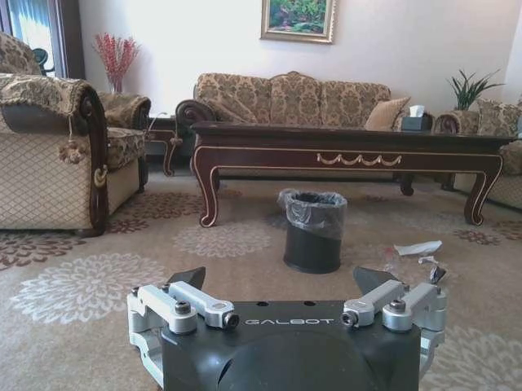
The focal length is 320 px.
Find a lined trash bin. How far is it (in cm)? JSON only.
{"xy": [314, 213], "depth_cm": 113.2}
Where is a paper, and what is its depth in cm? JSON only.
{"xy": [425, 248], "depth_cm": 135.3}
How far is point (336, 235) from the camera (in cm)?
116.9
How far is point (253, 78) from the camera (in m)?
3.228
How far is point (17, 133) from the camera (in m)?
1.198
